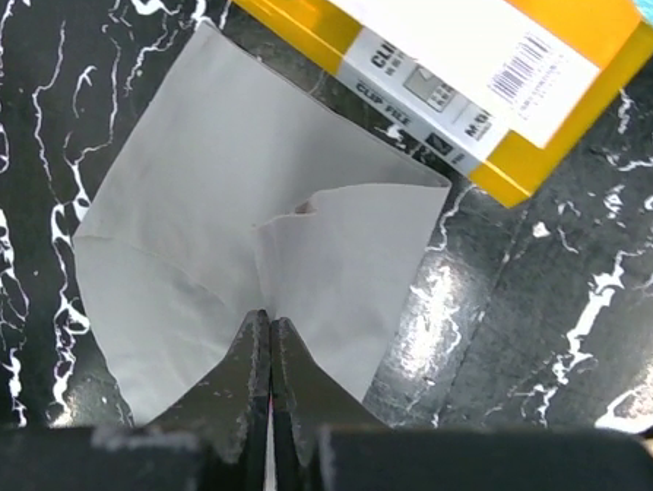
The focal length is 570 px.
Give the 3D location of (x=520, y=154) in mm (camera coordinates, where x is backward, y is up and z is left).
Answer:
(-231, 36, -76)

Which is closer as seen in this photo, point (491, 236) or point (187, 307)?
point (491, 236)

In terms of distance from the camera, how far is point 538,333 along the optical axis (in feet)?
0.880

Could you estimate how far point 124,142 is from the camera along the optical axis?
0.926 ft

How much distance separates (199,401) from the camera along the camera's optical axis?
8.7 centimetres

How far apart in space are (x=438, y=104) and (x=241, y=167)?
3.80 inches

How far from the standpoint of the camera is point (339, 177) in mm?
266

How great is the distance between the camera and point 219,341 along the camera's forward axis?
11.87 inches

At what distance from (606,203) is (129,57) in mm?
225

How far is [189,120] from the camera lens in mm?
272

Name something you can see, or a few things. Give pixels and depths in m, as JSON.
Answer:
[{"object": "orange book", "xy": [433, 13], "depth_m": 0.214}]

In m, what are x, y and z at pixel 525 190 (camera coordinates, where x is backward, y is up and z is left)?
(-0.234, 0.022, -0.078)

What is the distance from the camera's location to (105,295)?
31.0 centimetres

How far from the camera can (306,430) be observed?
0.248 feet

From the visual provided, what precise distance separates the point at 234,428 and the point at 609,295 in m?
0.226

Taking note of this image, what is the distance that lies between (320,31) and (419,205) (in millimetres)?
81

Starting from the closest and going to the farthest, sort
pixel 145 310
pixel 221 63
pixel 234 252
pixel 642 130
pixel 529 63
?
pixel 529 63 < pixel 642 130 < pixel 221 63 < pixel 234 252 < pixel 145 310

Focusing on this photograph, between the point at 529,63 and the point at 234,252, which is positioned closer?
the point at 529,63
